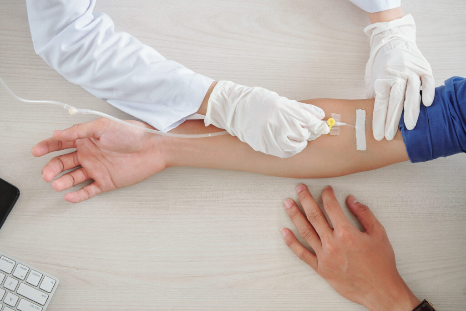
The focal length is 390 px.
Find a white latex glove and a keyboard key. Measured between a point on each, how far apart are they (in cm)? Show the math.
White latex glove: at (396, 75), depth ≈ 53.3 cm
Keyboard key: at (32, 293), depth ≈ 53.5 cm
Offset across the image ≈ 58.1 cm
Depth offset = 53.5 − 53.3 = 0.2 cm
Straight-line distance = √(offset across the image² + depth offset²) = √(58.1² + 0.2²) = 58.1 cm
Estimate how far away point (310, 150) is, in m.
0.550
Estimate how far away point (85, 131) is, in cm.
51.8
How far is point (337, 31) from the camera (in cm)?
60.1
